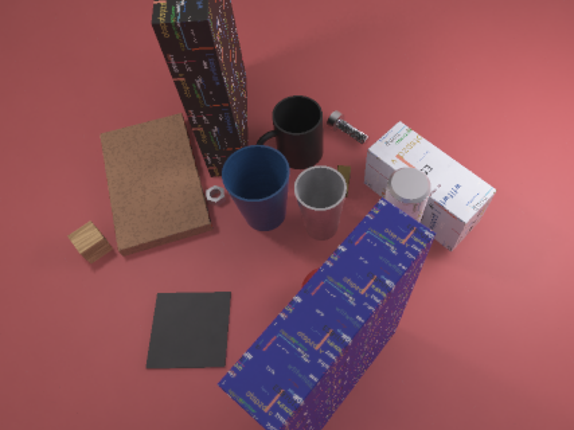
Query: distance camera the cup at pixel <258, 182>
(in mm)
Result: 733 mm.
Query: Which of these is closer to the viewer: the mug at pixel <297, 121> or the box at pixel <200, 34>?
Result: The box.
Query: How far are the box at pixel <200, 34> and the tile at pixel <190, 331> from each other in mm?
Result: 368 mm.
